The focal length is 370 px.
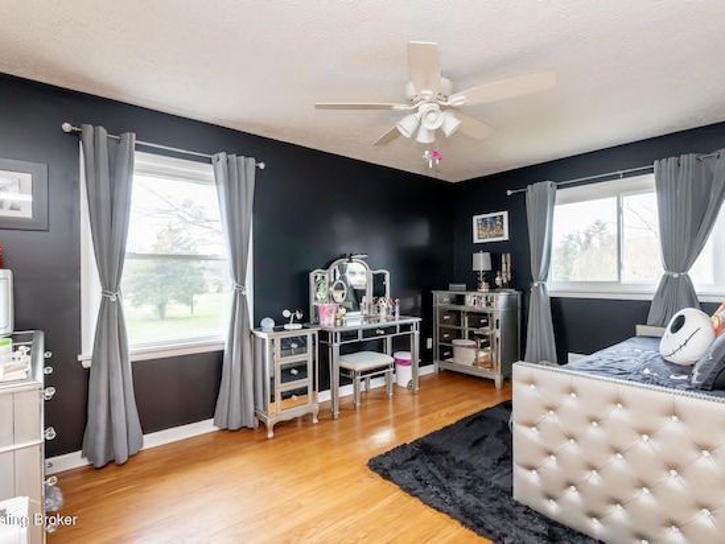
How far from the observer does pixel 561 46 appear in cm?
211

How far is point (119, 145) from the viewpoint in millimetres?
2610

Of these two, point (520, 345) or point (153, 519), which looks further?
point (520, 345)

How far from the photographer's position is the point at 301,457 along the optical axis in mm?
2610

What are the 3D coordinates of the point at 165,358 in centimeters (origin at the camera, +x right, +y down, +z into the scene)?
(-153, 67, 288)

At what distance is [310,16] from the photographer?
1.82m

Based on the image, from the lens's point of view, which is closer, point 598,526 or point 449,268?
point 598,526

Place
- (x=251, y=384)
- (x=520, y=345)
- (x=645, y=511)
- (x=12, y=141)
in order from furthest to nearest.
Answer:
(x=520, y=345), (x=251, y=384), (x=12, y=141), (x=645, y=511)

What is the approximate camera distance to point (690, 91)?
268 centimetres

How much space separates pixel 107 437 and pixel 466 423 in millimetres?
2662

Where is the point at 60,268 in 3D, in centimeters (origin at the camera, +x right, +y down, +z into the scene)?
(-202, -2, 246)

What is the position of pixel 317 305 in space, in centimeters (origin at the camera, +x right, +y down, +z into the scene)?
(-44, 33, 362)

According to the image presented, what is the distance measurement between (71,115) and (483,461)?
3631 mm

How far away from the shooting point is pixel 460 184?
5.22 metres

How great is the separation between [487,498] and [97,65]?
134 inches

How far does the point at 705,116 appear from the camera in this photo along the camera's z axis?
3123 mm

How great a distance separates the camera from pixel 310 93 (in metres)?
2.60

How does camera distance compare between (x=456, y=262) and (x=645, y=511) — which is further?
(x=456, y=262)

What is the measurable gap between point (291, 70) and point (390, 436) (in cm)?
268

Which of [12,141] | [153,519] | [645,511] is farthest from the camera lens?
[12,141]

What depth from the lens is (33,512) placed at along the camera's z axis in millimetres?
1260

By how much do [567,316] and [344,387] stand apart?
259 centimetres

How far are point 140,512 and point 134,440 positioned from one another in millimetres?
737
